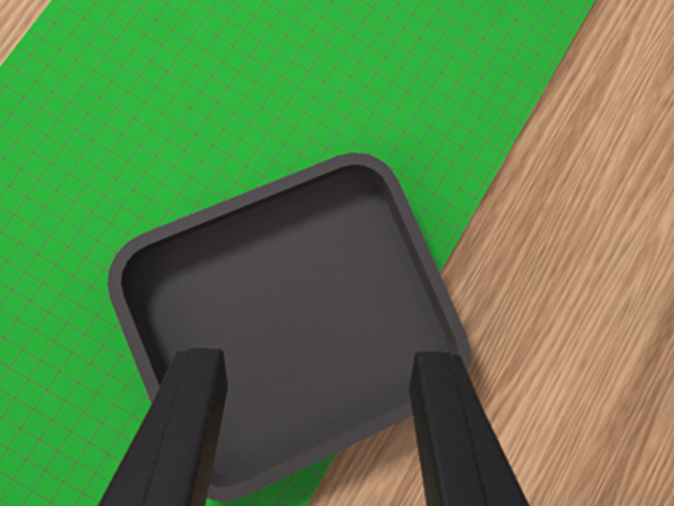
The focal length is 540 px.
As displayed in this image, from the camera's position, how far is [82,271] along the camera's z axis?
218mm

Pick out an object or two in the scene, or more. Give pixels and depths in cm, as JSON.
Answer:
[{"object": "tray", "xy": [291, 313], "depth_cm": 22.3}]

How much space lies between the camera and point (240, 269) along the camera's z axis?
222 mm

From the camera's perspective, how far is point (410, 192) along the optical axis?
0.772 feet

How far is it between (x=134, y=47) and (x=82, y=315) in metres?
0.114

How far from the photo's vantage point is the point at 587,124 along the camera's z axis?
0.249 metres

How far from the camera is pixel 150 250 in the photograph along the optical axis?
0.218 meters

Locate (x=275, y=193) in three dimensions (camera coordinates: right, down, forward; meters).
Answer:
(-0.024, -0.024, 0.213)

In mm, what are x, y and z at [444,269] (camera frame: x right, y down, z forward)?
(47, 7, 236)

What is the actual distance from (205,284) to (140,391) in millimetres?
49

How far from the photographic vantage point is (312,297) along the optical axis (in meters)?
0.225

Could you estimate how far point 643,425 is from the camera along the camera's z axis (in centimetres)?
24.1

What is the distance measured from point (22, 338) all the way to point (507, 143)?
0.721ft

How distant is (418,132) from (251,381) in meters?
0.128

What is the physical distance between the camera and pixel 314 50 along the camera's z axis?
235 millimetres
